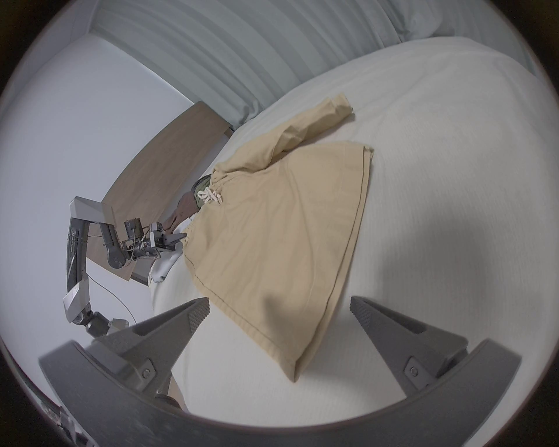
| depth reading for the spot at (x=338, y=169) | 13.9 centimeters |
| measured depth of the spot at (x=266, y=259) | 16.1 centimeters |
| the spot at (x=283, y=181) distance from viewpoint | 21.9 centimeters |
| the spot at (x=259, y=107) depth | 107.5 centimeters |
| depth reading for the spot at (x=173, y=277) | 36.3 centimeters |
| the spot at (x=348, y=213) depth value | 12.1 centimeters |
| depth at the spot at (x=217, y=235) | 28.1 centimeters |
